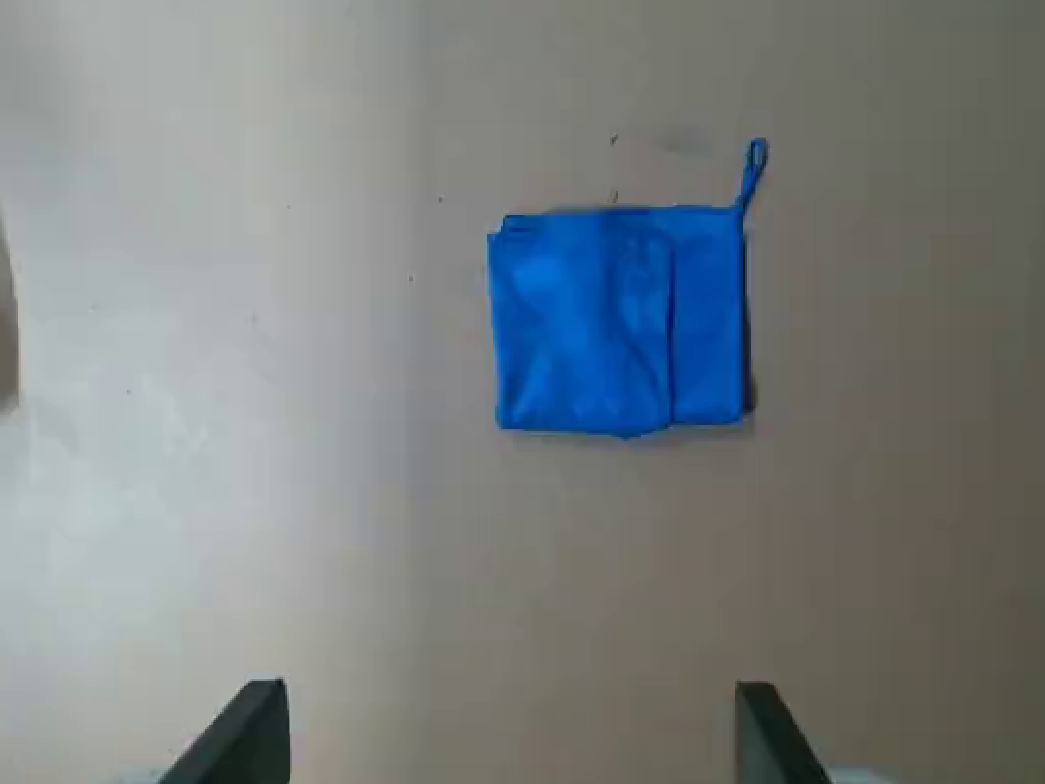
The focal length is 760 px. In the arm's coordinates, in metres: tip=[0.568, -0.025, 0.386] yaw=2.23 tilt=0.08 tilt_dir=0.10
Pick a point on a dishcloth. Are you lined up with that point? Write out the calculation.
Dishcloth: pixel (615, 320)
Where the gripper would land: (569, 407)
Offset right in the picture ≈ 0.031 m
Offset up in the picture ≈ 0.060 m
Picture right, in the arm's axes = (cos(yaw), sin(yaw)) = (cos(2.23), sin(2.23)) = (-0.612, 0.790)
Picture up, in the arm's axes = (-sin(yaw), cos(yaw)) = (-0.790, -0.612)
Move = offset right * picture right + offset up * picture up = 0.031 * (-0.612, 0.790) + 0.060 * (-0.790, -0.612) = (-0.066, -0.012) m
Target = tip + move = (0.568, -0.025) + (-0.066, -0.012) = (0.502, -0.037) m
Length of the move = sqrt((-0.066)^2 + (-0.012)^2) = 0.067 m
Lined up (within 0.02 m)? 0.067 >= 0.02, so no
